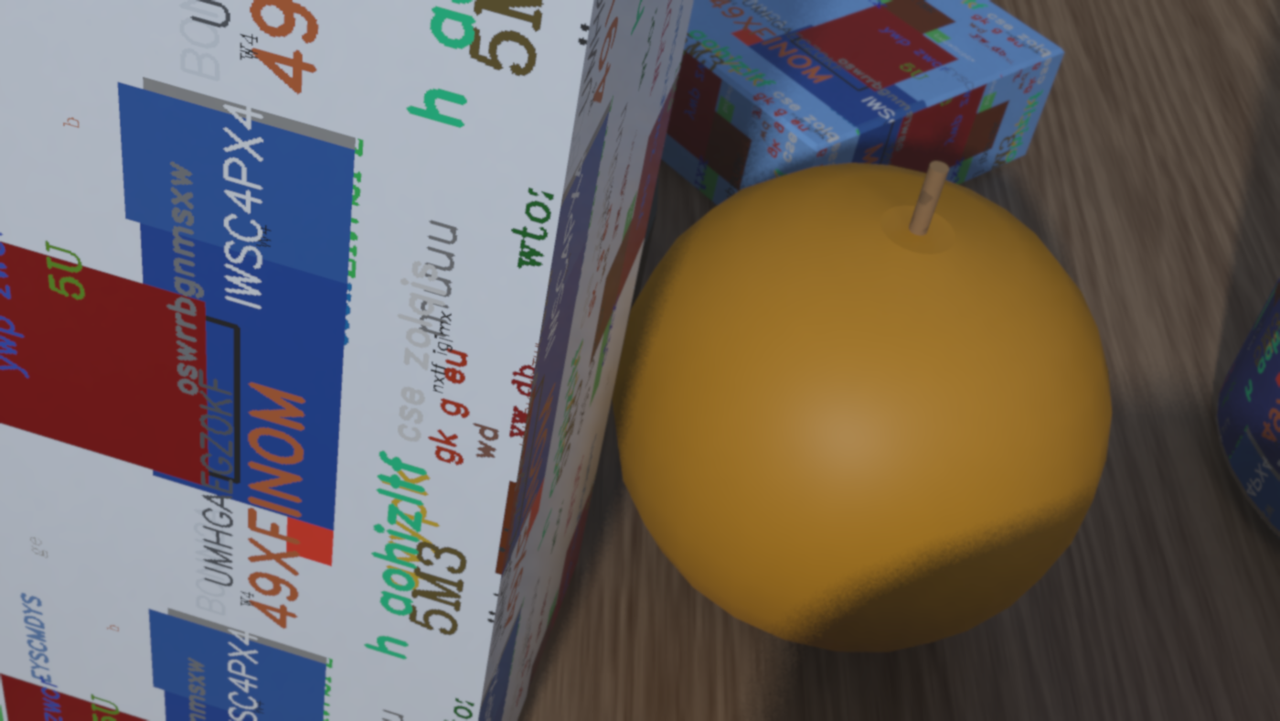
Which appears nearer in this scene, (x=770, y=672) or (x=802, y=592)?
(x=802, y=592)

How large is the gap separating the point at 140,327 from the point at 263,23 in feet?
0.127

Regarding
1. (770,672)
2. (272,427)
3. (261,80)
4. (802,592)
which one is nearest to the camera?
(261,80)

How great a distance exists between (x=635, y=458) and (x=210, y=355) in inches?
3.26

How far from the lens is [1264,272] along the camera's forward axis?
339 mm

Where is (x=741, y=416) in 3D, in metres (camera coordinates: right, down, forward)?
(0.013, 0.007, 0.212)

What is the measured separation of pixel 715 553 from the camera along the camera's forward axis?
22.1cm

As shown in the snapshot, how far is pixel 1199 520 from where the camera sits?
28.3cm

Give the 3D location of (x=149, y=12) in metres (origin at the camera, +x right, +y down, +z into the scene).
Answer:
(-0.039, -0.028, 0.134)

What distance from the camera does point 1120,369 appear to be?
0.309 meters

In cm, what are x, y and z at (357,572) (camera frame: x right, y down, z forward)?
(-2.9, 2.2, 17.3)

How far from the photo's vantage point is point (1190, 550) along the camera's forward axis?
0.277 meters

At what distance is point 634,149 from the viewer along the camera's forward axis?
174 millimetres

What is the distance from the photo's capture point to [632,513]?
26.4 centimetres

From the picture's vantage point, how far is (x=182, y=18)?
0.440ft

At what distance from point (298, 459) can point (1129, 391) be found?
0.186 m

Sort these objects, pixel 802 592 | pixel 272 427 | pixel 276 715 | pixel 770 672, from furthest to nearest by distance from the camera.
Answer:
pixel 770 672 > pixel 802 592 > pixel 276 715 > pixel 272 427

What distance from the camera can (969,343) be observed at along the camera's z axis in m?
0.211

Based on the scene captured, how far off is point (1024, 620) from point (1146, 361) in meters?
0.074

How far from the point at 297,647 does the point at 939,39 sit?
20.1 centimetres

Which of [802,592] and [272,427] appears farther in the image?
[802,592]

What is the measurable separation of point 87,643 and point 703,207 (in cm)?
16.4

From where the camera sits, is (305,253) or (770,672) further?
(770,672)
